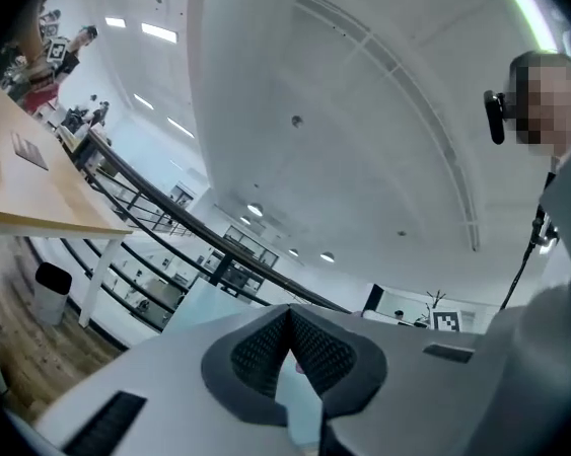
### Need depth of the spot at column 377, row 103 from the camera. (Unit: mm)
1575mm

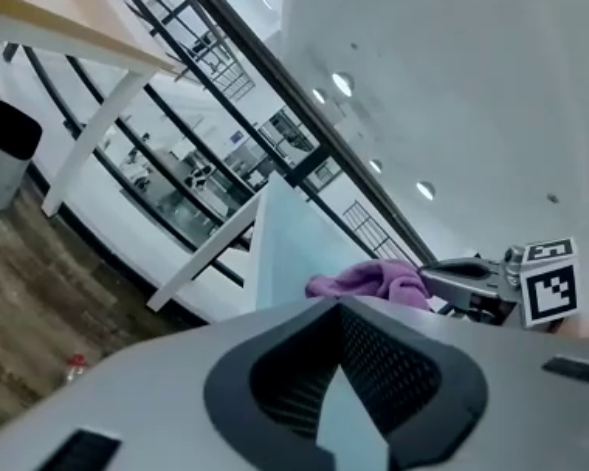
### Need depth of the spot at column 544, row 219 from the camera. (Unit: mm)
2466mm

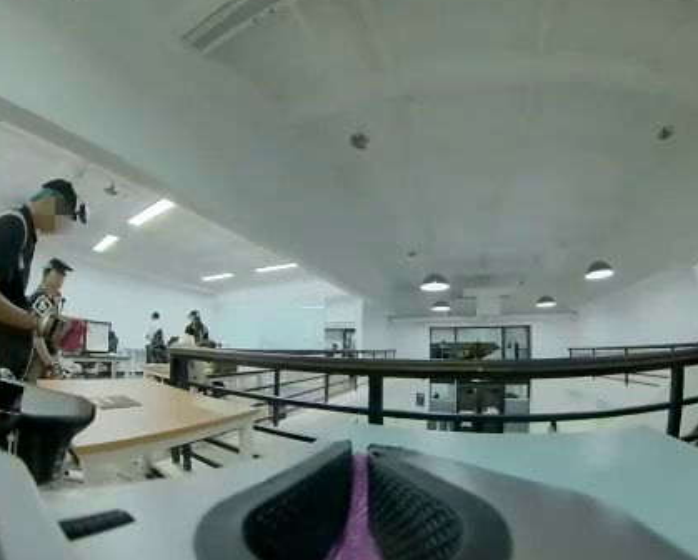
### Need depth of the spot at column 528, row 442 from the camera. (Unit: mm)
593mm

